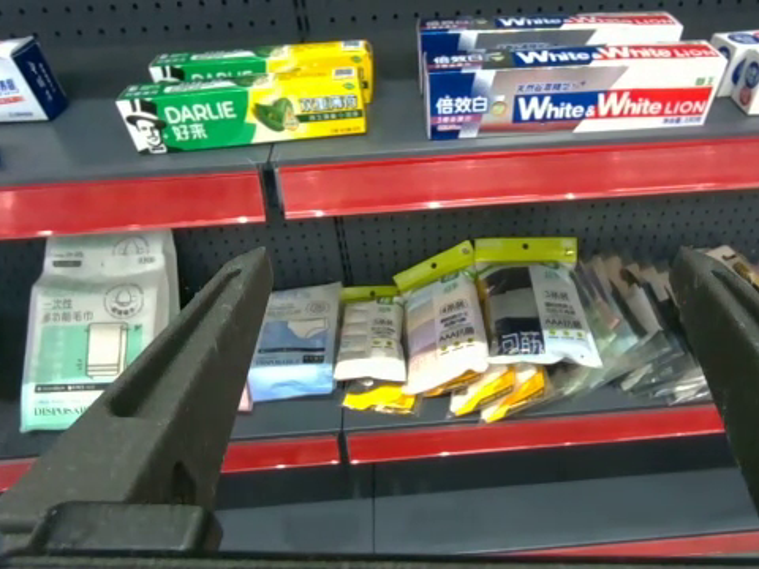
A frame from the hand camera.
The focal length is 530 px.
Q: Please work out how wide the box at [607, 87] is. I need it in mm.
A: 62 mm.
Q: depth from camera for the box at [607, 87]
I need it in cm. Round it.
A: 40 cm.
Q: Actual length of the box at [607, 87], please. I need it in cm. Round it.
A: 22 cm.
